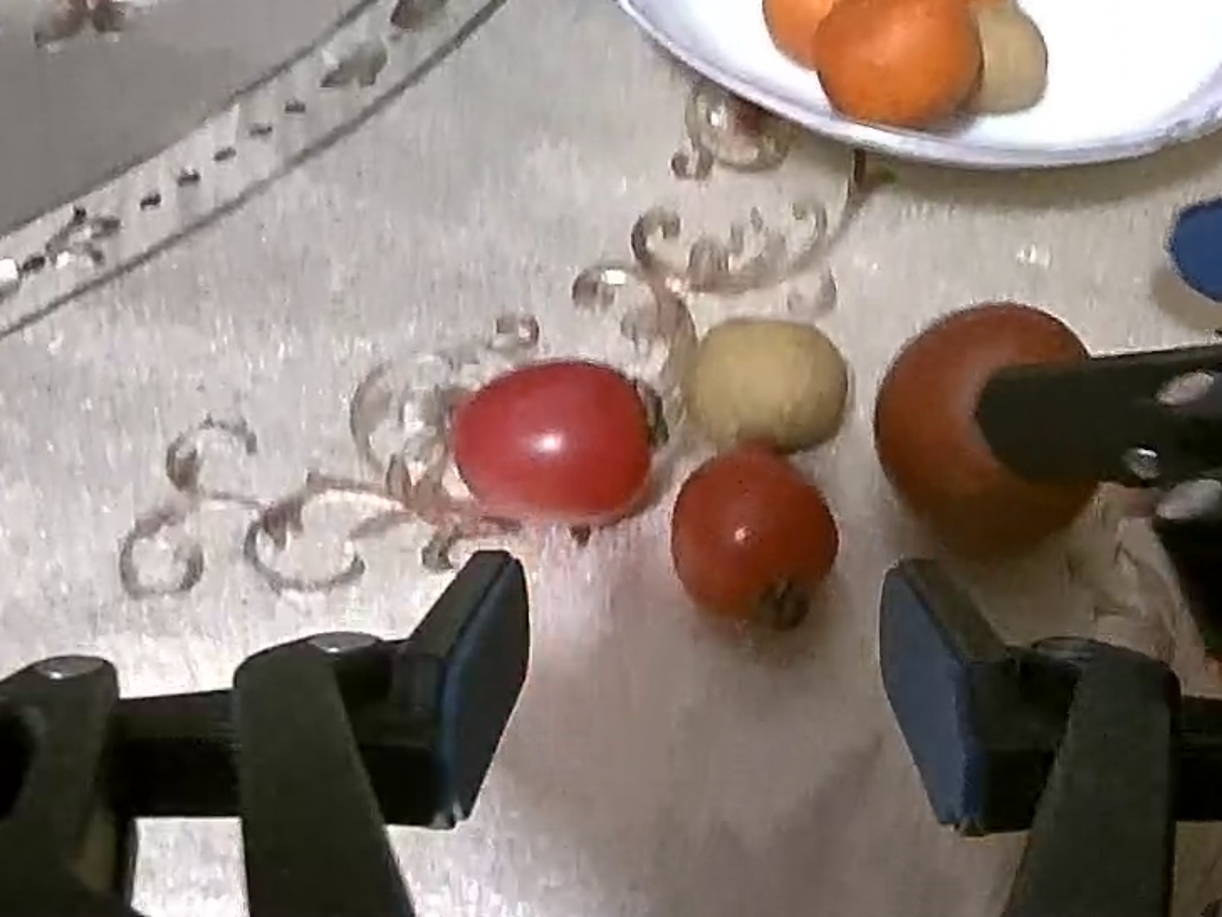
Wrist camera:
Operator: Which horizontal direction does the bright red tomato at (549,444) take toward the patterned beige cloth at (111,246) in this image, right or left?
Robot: left
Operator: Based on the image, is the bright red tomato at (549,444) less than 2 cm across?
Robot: no
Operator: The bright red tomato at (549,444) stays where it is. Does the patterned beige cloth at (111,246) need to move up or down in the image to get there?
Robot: down
